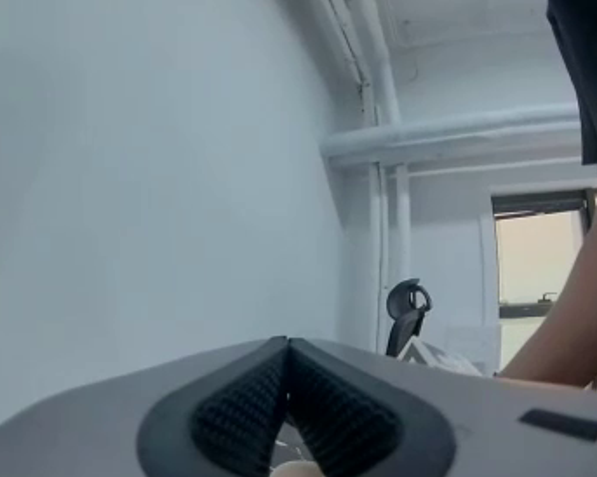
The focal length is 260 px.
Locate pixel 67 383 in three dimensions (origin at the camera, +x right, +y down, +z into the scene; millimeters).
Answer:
(-517, 346, 442)

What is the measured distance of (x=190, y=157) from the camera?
2.609ft

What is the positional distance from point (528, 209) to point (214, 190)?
223.8cm

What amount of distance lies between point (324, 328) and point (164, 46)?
177.6 cm

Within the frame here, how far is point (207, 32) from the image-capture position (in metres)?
0.808

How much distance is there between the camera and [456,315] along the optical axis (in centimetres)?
169.5

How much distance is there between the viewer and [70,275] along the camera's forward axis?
0.478 meters

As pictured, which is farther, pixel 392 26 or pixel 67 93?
pixel 392 26

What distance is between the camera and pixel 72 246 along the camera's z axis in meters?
0.483

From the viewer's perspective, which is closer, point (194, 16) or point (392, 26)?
point (194, 16)

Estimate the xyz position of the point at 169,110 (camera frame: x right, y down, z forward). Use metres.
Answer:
(-0.399, -0.392, 0.704)

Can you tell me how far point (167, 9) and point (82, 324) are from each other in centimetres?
98.7

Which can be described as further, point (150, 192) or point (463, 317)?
point (463, 317)

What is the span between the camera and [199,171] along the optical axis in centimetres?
83.3

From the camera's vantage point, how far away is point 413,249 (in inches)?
73.89

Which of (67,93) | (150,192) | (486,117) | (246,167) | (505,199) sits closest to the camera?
(67,93)

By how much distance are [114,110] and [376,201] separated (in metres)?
1.687

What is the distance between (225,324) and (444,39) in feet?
8.664

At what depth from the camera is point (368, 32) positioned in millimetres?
1532

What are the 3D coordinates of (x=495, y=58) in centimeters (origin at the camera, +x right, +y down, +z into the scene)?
(161.6, -141.1, 156.5)

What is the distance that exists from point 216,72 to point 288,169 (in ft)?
2.068

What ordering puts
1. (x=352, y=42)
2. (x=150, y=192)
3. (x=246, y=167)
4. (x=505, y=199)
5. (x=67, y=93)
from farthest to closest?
(x=505, y=199) → (x=352, y=42) → (x=246, y=167) → (x=150, y=192) → (x=67, y=93)

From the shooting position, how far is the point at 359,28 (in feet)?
5.171
